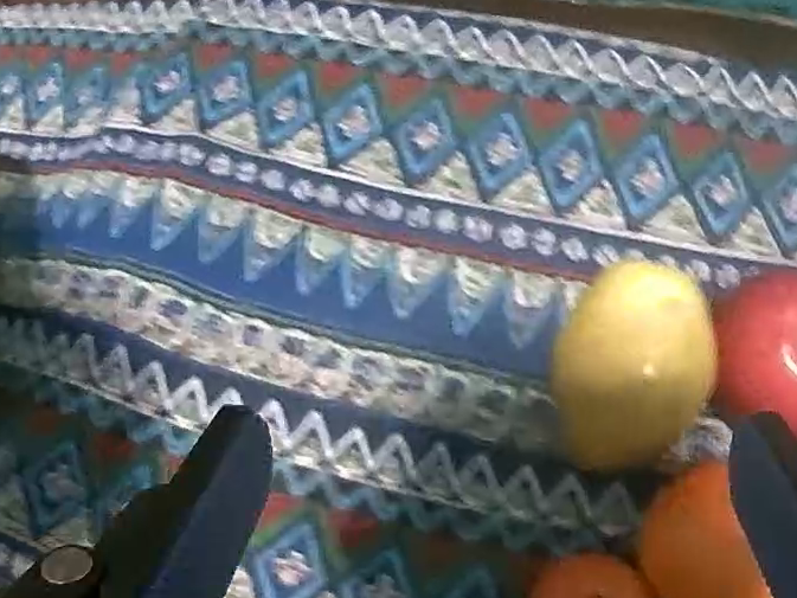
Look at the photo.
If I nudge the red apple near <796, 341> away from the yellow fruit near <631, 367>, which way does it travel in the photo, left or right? right
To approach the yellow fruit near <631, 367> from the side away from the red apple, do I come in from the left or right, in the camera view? left
